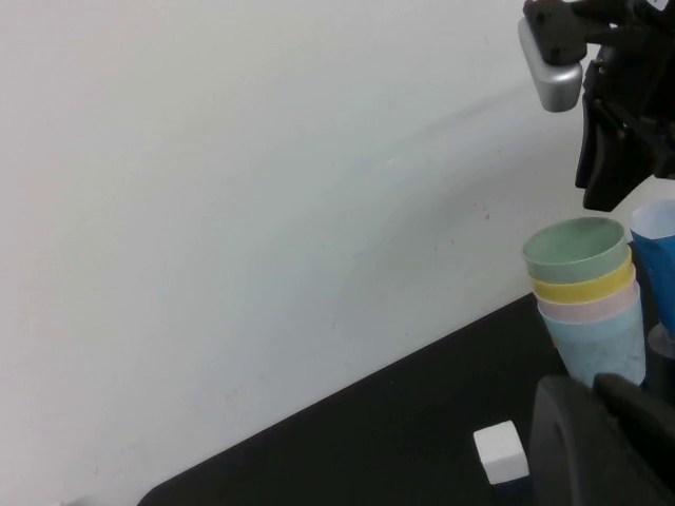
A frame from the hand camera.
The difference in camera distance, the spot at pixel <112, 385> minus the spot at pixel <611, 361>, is 10.2cm.
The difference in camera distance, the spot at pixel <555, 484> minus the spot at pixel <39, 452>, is -51.2cm.
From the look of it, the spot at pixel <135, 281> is 57.5cm from the camera.
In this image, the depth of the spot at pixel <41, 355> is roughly 57.6cm.
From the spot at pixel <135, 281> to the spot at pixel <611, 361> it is 40.5cm.
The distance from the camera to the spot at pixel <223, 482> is 63.6cm.
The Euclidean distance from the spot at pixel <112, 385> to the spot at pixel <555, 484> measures 57.1cm.
